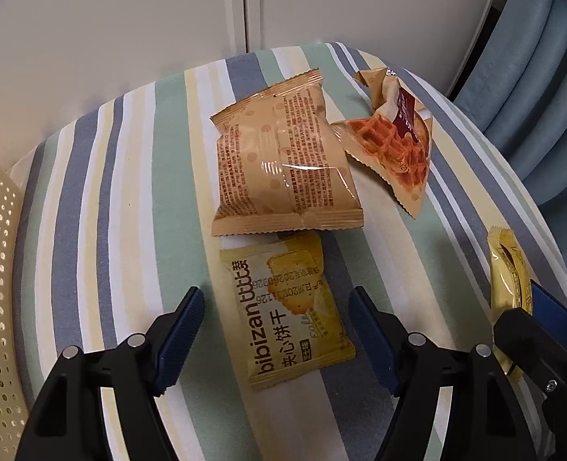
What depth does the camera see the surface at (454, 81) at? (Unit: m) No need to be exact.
0.35 m

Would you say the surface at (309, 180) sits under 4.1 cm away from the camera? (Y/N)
N

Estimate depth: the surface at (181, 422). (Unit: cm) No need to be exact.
9 cm

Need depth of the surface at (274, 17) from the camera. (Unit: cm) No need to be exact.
19 cm

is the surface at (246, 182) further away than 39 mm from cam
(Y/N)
Y

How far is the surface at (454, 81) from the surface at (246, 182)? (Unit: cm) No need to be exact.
53 cm

